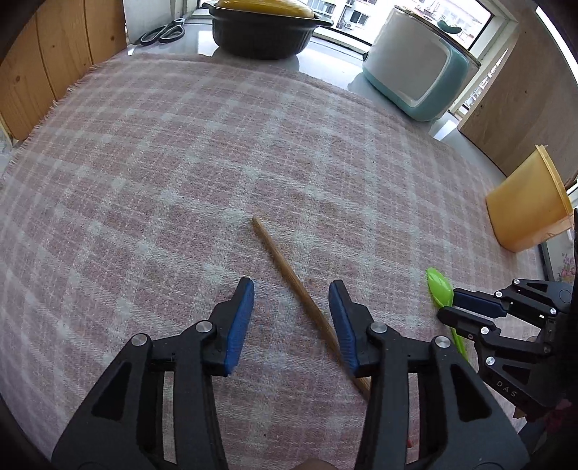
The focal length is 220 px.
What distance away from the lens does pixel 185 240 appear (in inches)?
5.03

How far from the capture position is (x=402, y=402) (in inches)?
1.58

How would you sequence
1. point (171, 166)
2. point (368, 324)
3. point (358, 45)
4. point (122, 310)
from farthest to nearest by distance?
1. point (358, 45)
2. point (171, 166)
3. point (122, 310)
4. point (368, 324)

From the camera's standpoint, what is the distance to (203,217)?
136 millimetres

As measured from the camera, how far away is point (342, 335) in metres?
0.083

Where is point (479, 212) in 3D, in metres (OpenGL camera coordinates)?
(0.269, 0.023, -0.229)

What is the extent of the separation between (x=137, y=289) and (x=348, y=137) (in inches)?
8.57

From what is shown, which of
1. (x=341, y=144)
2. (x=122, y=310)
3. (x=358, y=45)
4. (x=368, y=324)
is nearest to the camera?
(x=368, y=324)

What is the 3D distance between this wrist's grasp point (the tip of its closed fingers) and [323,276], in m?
0.024

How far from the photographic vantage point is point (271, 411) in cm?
9.7

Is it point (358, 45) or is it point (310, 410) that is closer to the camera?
point (310, 410)

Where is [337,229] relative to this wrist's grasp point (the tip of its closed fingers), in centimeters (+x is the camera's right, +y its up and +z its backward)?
(3.5, 3.4, -2.6)

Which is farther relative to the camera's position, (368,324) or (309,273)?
(309,273)

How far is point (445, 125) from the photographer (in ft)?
1.041

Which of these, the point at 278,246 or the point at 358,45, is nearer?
the point at 278,246

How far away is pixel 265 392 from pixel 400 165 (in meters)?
0.232

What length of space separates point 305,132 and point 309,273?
127 mm

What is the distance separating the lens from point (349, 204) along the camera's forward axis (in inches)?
6.66

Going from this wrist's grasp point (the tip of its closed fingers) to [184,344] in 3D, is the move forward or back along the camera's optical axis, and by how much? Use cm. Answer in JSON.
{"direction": "back", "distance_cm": 6.7}

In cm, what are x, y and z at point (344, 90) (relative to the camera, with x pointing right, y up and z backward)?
(7.2, 18.1, -24.7)

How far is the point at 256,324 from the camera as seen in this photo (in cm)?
11.9

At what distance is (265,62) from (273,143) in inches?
6.84

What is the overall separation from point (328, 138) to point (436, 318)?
0.619 ft

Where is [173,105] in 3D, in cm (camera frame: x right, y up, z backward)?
(-11.3, 11.9, -17.1)

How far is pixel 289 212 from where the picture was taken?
153 mm

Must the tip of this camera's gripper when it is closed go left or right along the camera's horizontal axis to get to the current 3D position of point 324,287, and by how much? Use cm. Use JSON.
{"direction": "right", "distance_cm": 2.3}
